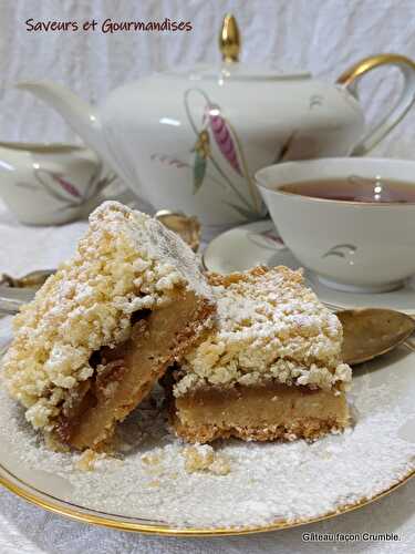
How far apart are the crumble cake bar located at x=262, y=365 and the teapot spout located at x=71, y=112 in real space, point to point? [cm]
About 26 centimeters
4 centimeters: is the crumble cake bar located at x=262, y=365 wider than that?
Yes
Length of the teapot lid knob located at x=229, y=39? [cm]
About 3 centimeters
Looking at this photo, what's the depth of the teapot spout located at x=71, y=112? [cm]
About 57 centimeters
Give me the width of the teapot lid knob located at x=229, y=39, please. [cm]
About 1 centimeter
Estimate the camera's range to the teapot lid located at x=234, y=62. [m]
About 0.57 meters
